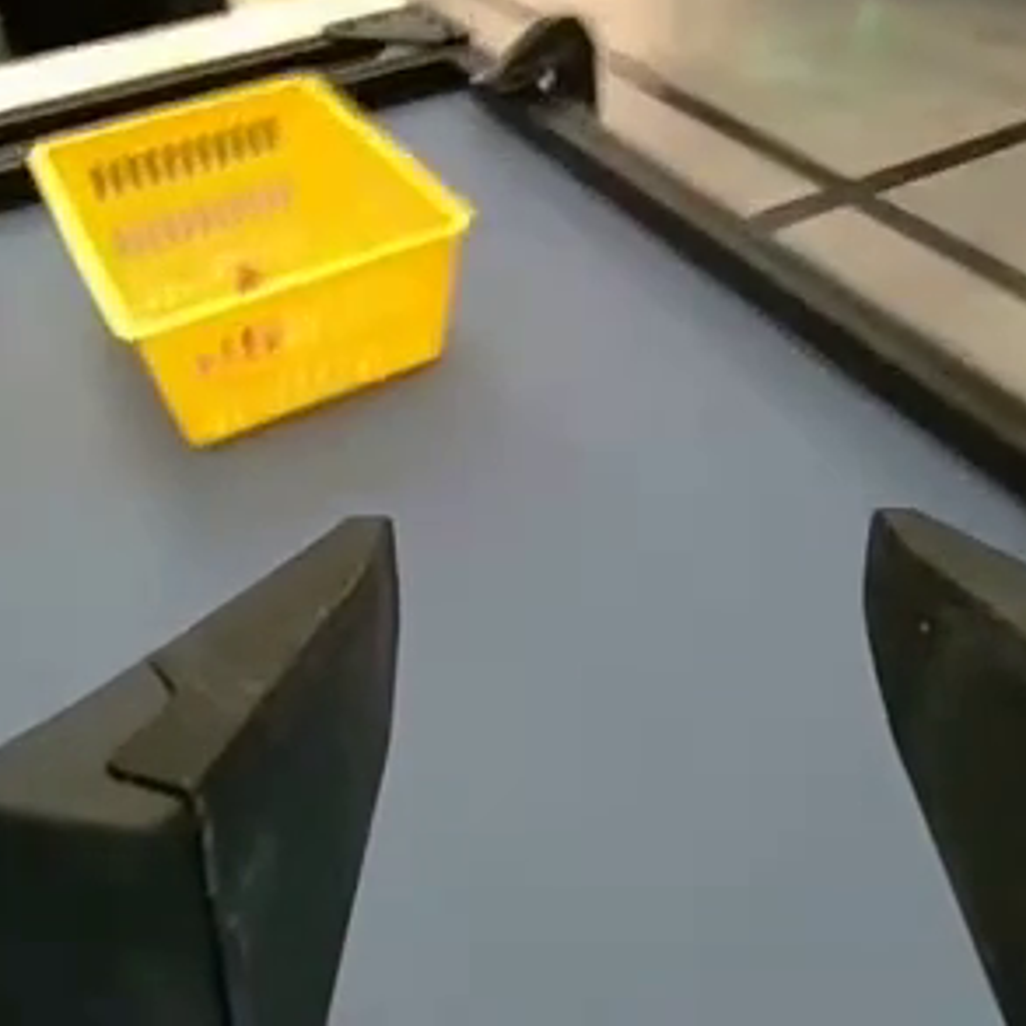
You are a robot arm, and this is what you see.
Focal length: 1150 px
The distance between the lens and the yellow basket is 46 centimetres.
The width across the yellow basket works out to 11 centimetres.
